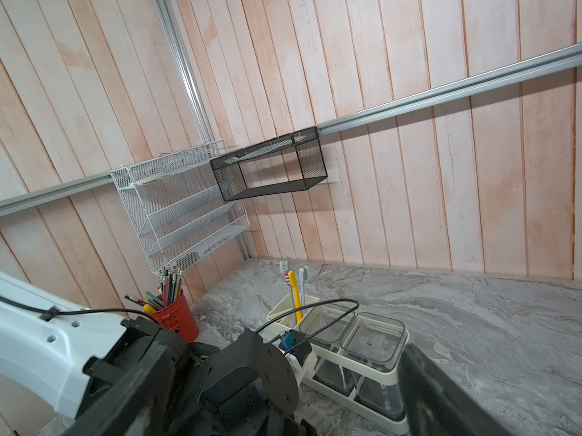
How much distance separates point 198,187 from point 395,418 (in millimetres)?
764

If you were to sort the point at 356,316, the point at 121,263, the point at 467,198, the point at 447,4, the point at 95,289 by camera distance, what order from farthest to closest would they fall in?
the point at 121,263 → the point at 95,289 → the point at 467,198 → the point at 447,4 → the point at 356,316

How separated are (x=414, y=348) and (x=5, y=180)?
0.832m

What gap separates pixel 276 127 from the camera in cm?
80.5

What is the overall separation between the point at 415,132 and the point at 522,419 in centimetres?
48.9

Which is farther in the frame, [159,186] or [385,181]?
[159,186]

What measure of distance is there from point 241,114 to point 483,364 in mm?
842

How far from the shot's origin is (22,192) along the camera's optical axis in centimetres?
58.4

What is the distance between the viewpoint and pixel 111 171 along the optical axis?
0.673 metres

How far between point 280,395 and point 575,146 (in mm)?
603

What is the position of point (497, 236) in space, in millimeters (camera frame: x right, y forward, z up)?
(440, 566, -37)

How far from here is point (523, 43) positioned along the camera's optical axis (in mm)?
444

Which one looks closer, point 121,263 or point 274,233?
point 121,263

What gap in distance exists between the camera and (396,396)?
37.8cm

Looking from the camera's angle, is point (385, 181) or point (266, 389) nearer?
point (266, 389)

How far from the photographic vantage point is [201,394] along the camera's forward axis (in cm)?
22.4

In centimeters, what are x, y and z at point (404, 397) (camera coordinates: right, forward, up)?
(4.0, 9.3, -5.8)

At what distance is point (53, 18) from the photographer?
637mm

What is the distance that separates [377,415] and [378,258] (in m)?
0.428

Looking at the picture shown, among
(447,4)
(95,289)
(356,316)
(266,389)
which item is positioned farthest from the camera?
(95,289)

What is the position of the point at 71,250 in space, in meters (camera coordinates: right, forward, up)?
(-0.549, 0.646, -0.075)

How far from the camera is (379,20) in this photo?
55.1cm

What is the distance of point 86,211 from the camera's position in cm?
67.4
